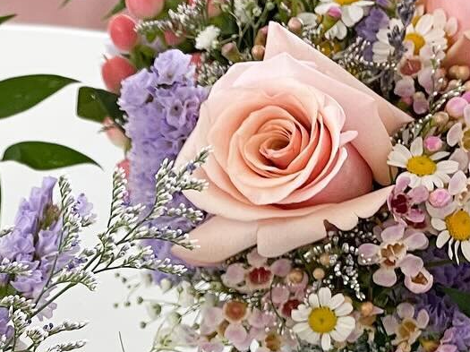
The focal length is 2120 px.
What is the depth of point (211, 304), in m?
0.697
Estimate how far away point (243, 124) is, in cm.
63.6
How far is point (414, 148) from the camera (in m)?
0.631
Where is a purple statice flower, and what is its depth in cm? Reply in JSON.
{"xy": [158, 119], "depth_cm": 66.9}
